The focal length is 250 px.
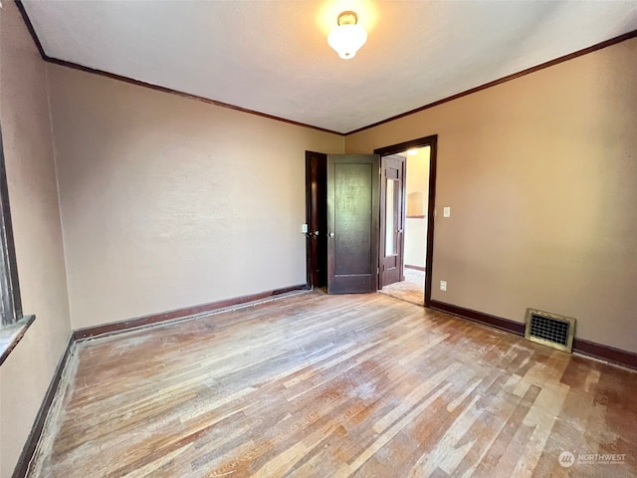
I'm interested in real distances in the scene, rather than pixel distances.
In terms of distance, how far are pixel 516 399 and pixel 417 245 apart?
4.28m

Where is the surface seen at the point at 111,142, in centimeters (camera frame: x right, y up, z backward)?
(-209, 97, -257)

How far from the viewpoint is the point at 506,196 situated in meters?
2.68

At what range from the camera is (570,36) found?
2.00 m

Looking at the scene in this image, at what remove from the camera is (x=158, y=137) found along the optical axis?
111 inches

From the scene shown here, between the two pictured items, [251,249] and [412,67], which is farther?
[251,249]

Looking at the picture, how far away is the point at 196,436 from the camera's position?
4.71 ft

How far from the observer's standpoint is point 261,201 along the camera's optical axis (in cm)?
365

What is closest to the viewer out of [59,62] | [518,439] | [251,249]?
[518,439]

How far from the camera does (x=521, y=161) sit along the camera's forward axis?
256 cm

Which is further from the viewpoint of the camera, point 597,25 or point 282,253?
point 282,253

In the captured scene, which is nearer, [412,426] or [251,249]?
[412,426]

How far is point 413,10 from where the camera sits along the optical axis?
1721 mm

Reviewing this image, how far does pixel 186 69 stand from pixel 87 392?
2.82 m

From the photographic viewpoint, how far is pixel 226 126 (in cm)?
326

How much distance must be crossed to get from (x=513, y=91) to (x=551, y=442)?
2.95 meters

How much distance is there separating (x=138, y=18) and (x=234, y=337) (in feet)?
8.95

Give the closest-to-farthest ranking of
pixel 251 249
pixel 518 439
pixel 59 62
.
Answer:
pixel 518 439 → pixel 59 62 → pixel 251 249

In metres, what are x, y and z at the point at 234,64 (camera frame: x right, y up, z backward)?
(-0.78, 1.61, -2.34)

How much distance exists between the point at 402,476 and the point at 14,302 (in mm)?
2120

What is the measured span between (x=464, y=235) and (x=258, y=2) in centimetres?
295

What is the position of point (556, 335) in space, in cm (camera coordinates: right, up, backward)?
(224, -90, -239)

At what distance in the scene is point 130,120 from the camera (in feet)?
8.71
